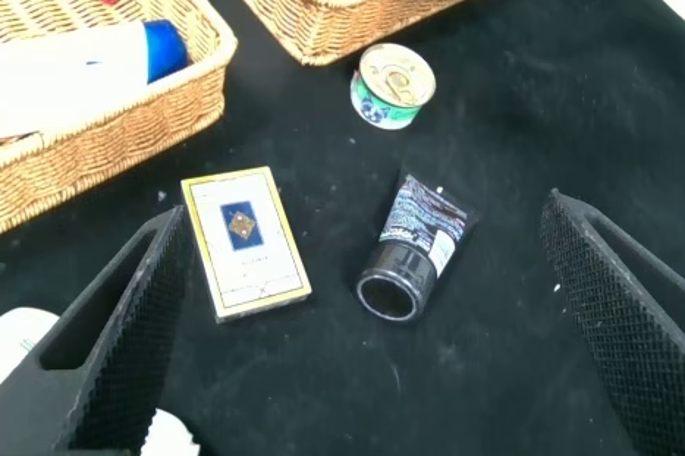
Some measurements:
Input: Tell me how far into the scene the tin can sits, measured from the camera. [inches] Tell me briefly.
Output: 14.8 inches, roughly.
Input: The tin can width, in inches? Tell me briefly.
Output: I'd say 2.3 inches.
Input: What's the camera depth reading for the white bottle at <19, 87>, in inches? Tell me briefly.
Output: 11.2 inches, roughly.
